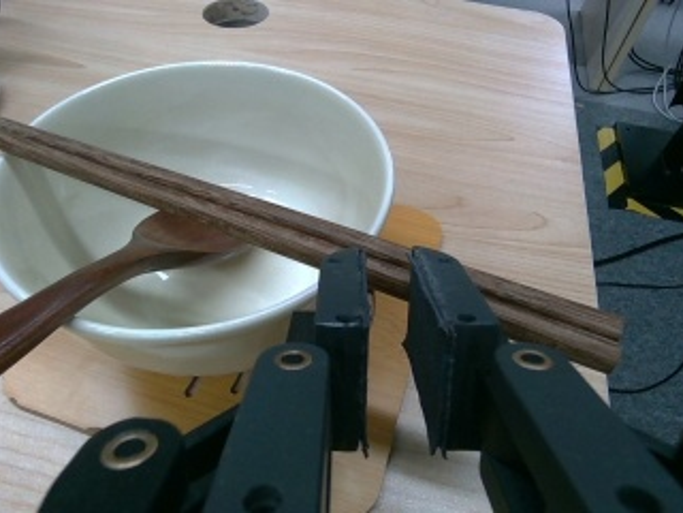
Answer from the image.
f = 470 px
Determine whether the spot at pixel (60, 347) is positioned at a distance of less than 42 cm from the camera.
Yes.
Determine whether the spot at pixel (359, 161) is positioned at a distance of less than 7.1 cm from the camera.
No.
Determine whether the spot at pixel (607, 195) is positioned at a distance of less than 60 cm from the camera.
No.
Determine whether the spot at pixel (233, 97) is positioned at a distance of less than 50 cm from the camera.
Yes.
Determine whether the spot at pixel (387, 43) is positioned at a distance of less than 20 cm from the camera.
No.
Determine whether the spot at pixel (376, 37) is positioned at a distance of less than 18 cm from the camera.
No.
